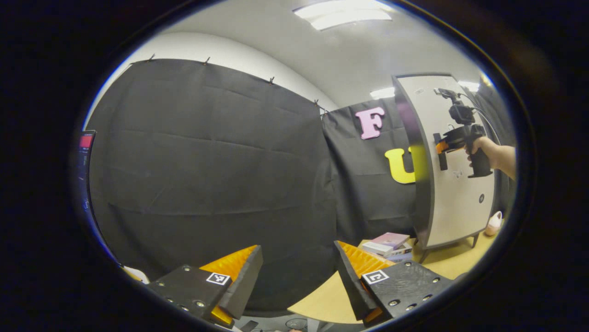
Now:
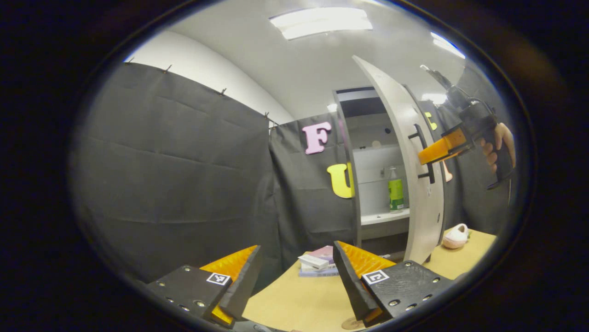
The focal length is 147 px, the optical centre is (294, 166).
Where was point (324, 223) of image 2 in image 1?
[382, 210]
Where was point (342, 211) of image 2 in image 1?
[400, 198]
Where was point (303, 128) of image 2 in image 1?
[356, 113]
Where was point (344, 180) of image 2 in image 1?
[402, 165]
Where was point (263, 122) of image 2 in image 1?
[314, 109]
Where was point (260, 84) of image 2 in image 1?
[300, 73]
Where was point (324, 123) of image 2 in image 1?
[376, 108]
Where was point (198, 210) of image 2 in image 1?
[259, 198]
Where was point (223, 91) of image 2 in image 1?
[271, 80]
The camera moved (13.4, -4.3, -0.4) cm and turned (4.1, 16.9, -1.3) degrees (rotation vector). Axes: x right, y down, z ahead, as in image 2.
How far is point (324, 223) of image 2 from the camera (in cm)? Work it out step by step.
Match in image 1: (382, 210)
Lens distortion: too large to triangulate
Depth by eye ≈ 105.6 cm
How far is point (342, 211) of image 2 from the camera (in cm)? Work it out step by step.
Match in image 1: (400, 198)
Lens distortion: too large to triangulate
Depth by eye ≈ 104.3 cm
